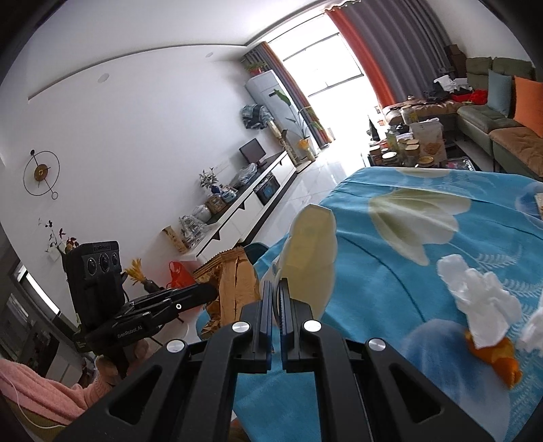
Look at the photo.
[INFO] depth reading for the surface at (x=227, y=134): 2.50 m
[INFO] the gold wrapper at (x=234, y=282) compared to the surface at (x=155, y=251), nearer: the gold wrapper at (x=234, y=282)
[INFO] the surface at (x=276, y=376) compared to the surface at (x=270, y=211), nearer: the surface at (x=276, y=376)
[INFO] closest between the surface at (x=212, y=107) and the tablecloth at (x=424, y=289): the tablecloth at (x=424, y=289)
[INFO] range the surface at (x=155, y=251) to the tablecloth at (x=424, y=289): 1.95 m
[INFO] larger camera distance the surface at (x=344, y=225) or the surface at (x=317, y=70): the surface at (x=317, y=70)
